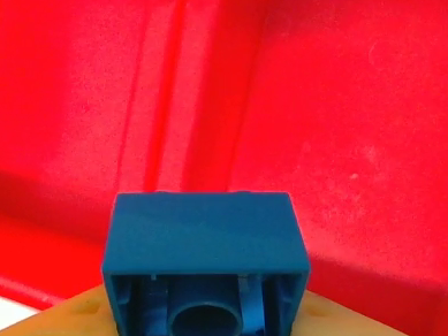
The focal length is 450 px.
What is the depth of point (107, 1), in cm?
19.7
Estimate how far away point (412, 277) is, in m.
0.186
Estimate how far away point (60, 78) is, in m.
0.209
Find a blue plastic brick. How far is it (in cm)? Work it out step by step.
Location: (206, 270)
Endpoints: (113, 309), (296, 309)
Apparent span = 296 - 113 = 183 px
True span ≈ 2.7 cm
Depth = focal length · true span / apparent span = 450 · 2.7 / 183 = 6.6 cm
